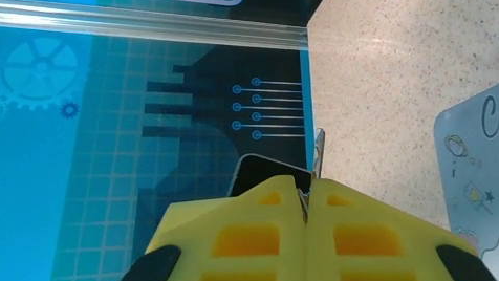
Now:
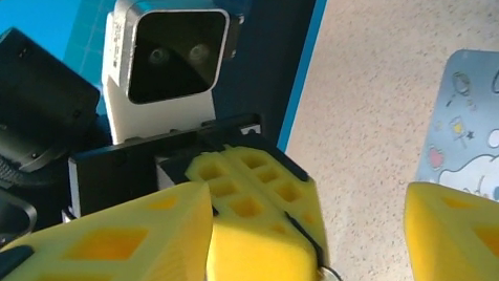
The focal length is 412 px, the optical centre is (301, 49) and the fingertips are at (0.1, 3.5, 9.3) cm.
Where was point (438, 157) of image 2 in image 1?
[471, 239]
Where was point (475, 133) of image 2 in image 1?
[493, 192]
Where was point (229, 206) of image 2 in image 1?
out of view
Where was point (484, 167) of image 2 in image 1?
out of view
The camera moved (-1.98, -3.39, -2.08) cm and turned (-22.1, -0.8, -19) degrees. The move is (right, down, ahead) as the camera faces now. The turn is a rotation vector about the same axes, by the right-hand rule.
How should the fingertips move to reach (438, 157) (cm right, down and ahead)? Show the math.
In image 1: (471, 239)
Lens distortion: small
Without the rotation = (471, 239) rotated by (22.1, 0.8, 19) degrees = (419, 111)
Shift in y = 111 − 157 = -46 px
Pixels from centre = 111 − 49 = 62 px
Depth = (focal length × move down − pixels from centre × move ahead) ÷ shift = (412 × (-3.39) − 62 × (-2.08)) ÷ (-46) = (-1396.68 − (-128.96)) ÷ (-46) = -1267.72 ÷ (-46) = 27.6 cm
Right of the camera = (x − centre x) × depth ÷ focal length = (438 − 301) × 27.6 ÷ 412 = 9.2 cm
Down from the camera = (y − centre y) × depth ÷ focal length = (157 − 49) × 27.6 ÷ 412 = 7.2 cm
Offset = (right, down, depth) − fingertips = (9.2, 7.2, 27.6) − (0.1, 3.5, 9.3) = (9.1, 3.7, 18.3) cm
Between the fingers? no
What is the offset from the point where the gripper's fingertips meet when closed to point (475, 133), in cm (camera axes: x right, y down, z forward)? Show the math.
In image 1: (493, 192)
Lens distortion: small
Without the rotation = (493, 192) rotated by (22.1, 0.8, 19) degrees = (457, 82)
Shift in y = 82 − 133 = -51 px
Pixels from centre = 82 − 49 = 33 px
Depth = (focal length × move down − pixels from centre × move ahead) ÷ shift = (412 × (-3.39) − 33 × (-2.08)) ÷ (-51) = (-1396.68 − (-68.64)) ÷ (-51) = -1328.04 ÷ (-51) = 26.0 cm
Right of the camera = (x − centre x) × depth ÷ focal length = (475 − 301) × 26.0 ÷ 412 = 11.0 cm
Down from the camera = (y − centre y) × depth ÷ focal length = (133 − 49) × 26.0 ÷ 412 = 5.3 cm
Offset = (right, down, depth) − fingertips = (11.0, 5.3, 26.0) − (0.1, 3.5, 9.3) = (10.9, 1.8, 16.7) cm
Between the fingers? no
